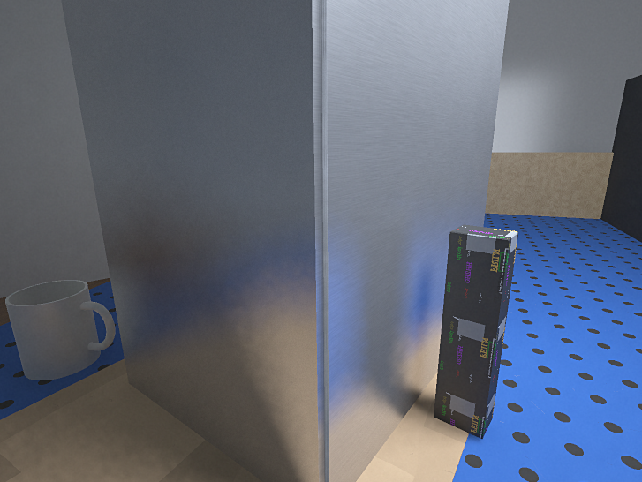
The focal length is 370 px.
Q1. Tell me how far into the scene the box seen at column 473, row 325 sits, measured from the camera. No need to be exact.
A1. Somewhere near 34 centimeters.

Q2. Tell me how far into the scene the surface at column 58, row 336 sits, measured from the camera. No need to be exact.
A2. Somewhere near 45 centimeters.

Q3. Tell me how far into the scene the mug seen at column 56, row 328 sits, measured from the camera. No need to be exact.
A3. Somewhere near 45 centimeters.

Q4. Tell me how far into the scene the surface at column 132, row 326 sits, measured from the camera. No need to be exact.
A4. Somewhere near 40 centimeters.

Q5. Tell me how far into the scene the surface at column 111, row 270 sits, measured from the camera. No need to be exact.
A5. Somewhere near 40 centimeters.

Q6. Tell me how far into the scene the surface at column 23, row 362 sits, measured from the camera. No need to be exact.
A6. Somewhere near 45 centimeters.

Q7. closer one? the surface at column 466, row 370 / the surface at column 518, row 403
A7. Should be the surface at column 466, row 370.

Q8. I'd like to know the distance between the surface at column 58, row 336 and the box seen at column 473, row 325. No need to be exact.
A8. I'd say 47 centimeters.

